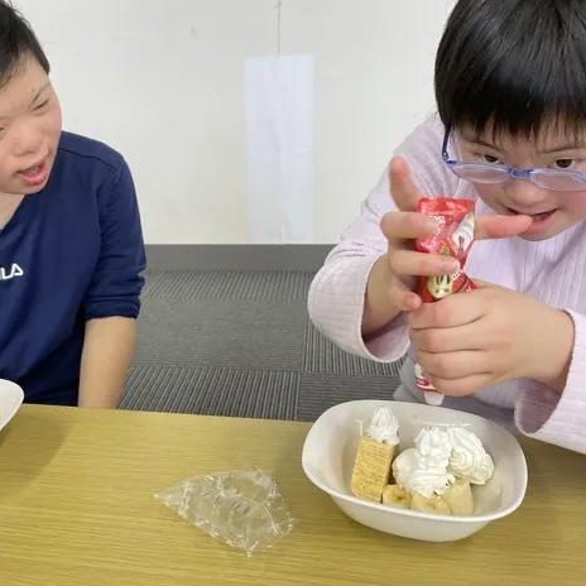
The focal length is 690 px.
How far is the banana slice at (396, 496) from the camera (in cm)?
58.8
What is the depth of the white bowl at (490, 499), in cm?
61.5
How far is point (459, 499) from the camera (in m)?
0.576
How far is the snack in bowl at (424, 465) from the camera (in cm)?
59.5
